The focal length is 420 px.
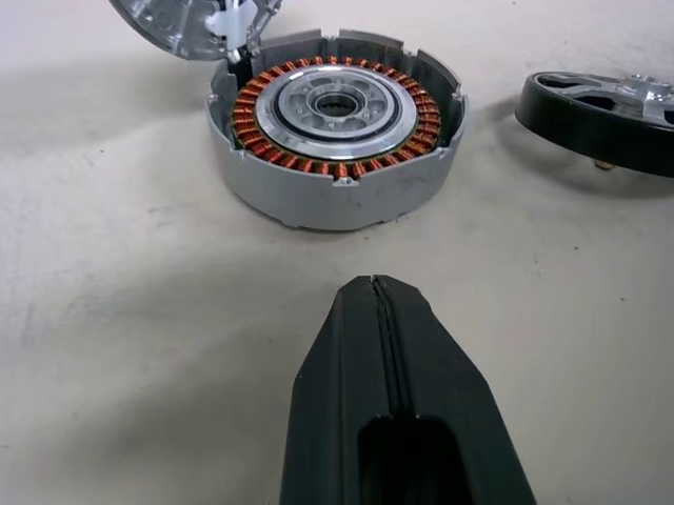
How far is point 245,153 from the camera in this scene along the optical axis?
0.13m

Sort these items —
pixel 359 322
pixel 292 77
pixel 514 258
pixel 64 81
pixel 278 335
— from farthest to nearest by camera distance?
pixel 64 81, pixel 292 77, pixel 514 258, pixel 278 335, pixel 359 322

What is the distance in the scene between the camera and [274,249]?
0.14 metres

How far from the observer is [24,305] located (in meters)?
0.12

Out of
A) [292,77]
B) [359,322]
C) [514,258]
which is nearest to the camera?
[359,322]

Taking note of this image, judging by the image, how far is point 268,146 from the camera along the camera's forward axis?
0.470ft

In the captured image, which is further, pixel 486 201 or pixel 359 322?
pixel 486 201

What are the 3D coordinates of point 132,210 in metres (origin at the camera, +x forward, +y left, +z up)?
(0.149, 0.073, 0.015)

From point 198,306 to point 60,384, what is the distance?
0.04 metres

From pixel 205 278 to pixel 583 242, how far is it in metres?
0.13

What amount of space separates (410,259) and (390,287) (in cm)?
5.6

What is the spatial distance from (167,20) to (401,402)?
14.1 cm

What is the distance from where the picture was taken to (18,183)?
0.15 m

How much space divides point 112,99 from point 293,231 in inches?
4.46

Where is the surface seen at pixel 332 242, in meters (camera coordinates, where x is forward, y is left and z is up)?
(0.145, 0.001, 0.003)

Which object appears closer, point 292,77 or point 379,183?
point 379,183

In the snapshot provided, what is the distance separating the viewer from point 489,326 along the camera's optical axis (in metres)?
0.13

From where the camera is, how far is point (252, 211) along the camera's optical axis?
0.15 meters

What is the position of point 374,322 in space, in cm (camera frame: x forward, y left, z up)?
(7.4, -0.7, -1.2)

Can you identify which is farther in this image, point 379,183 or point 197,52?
point 197,52

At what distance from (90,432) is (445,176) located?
0.13 meters

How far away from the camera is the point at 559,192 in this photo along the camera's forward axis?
6.48 inches

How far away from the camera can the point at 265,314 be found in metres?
0.12
